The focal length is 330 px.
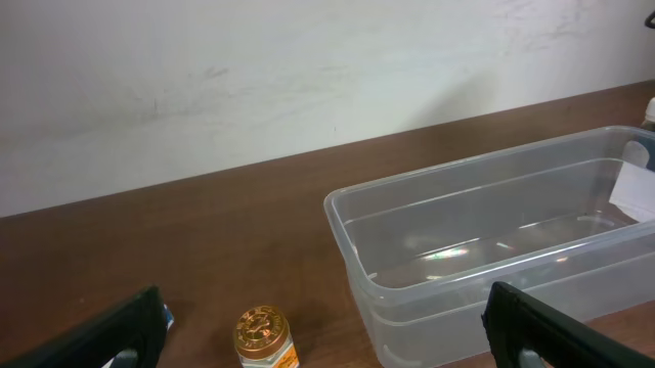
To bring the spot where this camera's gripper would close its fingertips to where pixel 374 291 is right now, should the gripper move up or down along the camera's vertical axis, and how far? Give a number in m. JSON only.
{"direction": "down", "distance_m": 0.029}

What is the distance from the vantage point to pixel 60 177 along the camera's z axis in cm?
56.4

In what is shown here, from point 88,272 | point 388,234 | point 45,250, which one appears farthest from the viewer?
point 45,250

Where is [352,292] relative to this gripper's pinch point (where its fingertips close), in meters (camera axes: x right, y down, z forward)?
(0.024, 0.070, 0.223)

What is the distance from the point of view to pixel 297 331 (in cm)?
29.2

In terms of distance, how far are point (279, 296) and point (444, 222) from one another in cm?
18.2

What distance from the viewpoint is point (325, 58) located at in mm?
571

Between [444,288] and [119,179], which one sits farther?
[119,179]

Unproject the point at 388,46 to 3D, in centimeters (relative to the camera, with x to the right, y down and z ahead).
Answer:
(10.5, -24.4, 58.4)

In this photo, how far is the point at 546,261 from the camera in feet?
0.665

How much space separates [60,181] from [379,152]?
554 mm

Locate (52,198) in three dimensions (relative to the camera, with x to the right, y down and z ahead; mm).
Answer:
(-484, 24, 576)

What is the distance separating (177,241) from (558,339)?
446 mm

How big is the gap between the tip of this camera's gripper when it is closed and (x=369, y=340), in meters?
0.207

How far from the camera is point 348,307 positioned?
308 millimetres

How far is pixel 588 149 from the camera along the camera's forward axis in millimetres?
334

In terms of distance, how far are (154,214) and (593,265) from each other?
0.532m

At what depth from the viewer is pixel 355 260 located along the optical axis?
0.220 meters

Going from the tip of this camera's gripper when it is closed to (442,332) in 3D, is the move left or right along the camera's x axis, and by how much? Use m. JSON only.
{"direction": "right", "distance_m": 0.077}

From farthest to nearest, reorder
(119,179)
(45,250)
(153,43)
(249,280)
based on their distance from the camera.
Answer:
(119,179) > (153,43) > (45,250) > (249,280)

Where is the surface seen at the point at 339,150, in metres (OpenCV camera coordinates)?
(0.020, -0.064, 0.622)

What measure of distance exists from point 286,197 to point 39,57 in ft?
1.371

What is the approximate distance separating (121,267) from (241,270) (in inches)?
6.31

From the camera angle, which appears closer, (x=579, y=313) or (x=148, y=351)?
(x=148, y=351)

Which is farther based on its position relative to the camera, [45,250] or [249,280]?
[45,250]

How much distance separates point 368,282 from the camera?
7.92 inches

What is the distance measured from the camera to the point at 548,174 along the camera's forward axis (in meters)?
0.337
